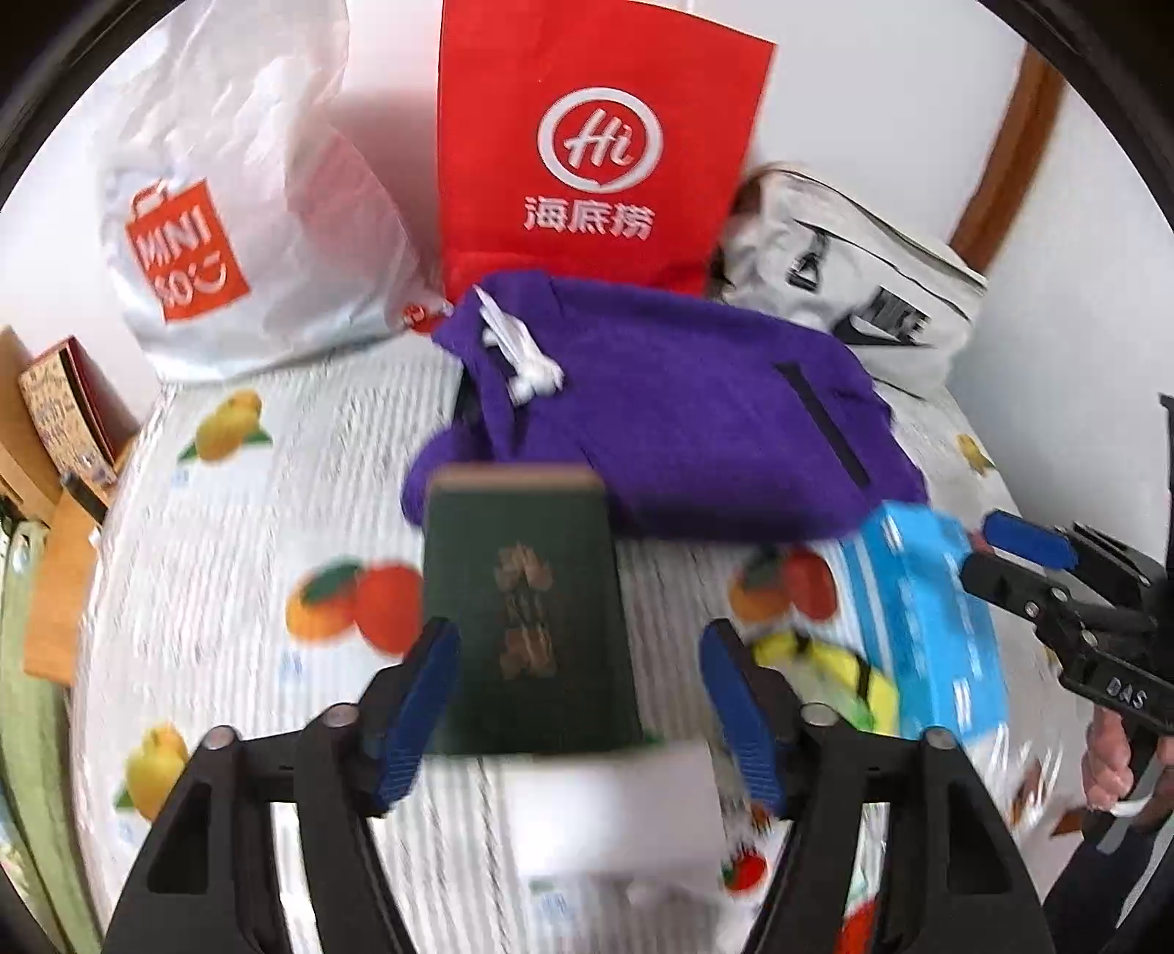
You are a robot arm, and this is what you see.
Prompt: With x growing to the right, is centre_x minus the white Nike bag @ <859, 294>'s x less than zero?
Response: yes

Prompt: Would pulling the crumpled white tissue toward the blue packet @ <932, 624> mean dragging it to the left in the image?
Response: no

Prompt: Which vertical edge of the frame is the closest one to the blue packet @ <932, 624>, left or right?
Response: right

